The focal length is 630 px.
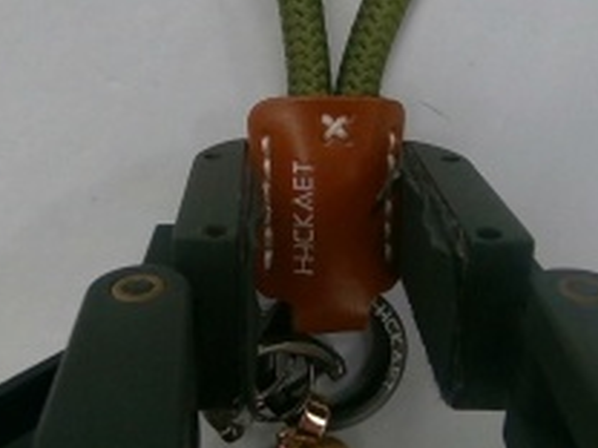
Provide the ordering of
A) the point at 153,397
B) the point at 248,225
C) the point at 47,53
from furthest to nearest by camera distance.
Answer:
the point at 47,53 > the point at 248,225 > the point at 153,397

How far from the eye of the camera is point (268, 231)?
94 millimetres

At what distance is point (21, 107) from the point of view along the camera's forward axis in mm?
111

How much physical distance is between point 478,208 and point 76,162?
7.2 cm

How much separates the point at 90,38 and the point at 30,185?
0.095ft

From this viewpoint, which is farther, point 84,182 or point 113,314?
point 84,182

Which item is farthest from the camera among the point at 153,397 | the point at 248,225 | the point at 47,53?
the point at 47,53

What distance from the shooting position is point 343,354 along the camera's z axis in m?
0.10

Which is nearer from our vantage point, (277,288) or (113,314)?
(113,314)

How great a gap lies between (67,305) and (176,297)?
53 mm

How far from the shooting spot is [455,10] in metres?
0.11

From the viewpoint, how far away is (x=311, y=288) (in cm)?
9.5

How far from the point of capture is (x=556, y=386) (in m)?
0.07

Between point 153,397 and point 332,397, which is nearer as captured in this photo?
point 153,397

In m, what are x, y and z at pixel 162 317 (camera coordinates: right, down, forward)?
(-0.015, 0.010, 0.070)

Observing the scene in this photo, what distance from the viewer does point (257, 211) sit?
0.09 metres

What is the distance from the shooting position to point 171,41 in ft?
0.36

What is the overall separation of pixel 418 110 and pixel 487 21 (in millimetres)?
20

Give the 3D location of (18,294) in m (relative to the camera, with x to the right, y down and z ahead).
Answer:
(-0.052, 0.013, 0.116)

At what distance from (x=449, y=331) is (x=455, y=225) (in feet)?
0.04

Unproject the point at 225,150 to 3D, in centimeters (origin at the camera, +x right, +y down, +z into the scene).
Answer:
(-1.3, -1.3, 10.6)

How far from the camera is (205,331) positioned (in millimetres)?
78

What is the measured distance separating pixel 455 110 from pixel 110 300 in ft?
0.23
